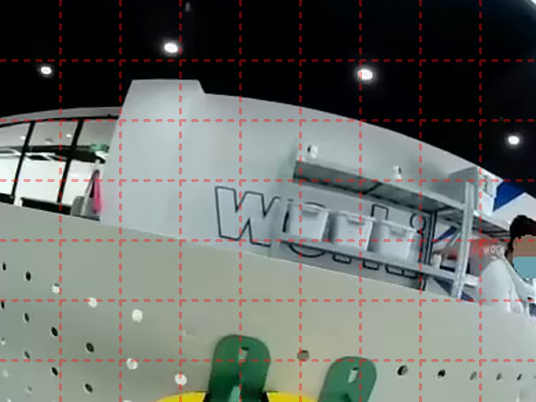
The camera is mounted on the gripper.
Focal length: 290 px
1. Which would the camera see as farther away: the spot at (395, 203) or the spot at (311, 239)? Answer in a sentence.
The spot at (395, 203) is more distant.
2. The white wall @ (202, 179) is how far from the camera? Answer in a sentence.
I'd say 2.60 meters.
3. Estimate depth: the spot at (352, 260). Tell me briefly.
About 2.46 meters.
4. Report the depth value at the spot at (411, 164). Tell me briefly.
About 2.69 meters.
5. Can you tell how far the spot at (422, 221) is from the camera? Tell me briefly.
Depth: 2.61 meters.
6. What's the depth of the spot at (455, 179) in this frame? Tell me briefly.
2.44 meters or so.
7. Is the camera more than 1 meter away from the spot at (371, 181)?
Yes.
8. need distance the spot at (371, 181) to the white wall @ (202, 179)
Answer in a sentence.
They're about 1.46 meters apart.
